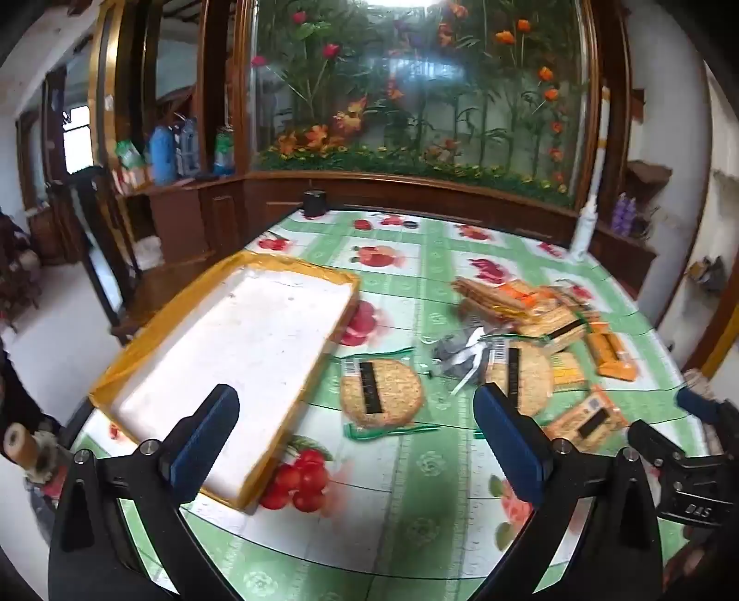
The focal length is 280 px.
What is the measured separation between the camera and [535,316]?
278mm

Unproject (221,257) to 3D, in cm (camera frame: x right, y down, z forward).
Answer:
(-76.1, -25.8, 147.3)

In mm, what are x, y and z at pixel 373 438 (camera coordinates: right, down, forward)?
(15, 109, 213)

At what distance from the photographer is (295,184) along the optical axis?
1297mm

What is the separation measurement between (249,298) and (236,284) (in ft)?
0.136

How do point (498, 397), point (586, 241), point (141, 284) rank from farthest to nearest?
point (141, 284)
point (586, 241)
point (498, 397)

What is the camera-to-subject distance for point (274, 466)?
0.175m

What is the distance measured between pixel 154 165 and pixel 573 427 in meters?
1.922

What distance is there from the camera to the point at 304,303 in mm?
359

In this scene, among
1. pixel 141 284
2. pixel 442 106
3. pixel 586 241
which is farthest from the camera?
pixel 442 106

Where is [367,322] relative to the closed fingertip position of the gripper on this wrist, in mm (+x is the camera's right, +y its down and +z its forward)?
(15, -12, 206)

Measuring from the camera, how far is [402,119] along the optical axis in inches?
44.05

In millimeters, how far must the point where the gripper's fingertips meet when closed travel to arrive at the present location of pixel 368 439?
112

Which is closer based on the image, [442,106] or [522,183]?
[442,106]

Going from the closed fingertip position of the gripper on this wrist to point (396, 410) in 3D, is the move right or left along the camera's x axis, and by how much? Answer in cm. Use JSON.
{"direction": "right", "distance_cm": 3.5}

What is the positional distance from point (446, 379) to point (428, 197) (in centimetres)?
115.6

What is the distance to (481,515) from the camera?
151 millimetres

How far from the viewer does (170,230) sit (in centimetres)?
135.0

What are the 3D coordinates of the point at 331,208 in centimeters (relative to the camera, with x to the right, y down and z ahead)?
(-6.3, -24.5, 71.1)

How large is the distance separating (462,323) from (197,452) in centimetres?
32.9

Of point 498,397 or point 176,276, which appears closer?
point 498,397

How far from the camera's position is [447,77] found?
37.65 inches

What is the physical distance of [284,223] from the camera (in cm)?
60.7

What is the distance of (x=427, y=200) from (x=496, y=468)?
1.255 metres

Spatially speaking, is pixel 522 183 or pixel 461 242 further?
pixel 522 183

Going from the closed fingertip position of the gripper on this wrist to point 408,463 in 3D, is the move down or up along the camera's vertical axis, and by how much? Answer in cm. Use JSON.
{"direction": "down", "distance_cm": 8.9}

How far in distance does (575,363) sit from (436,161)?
1.219 meters
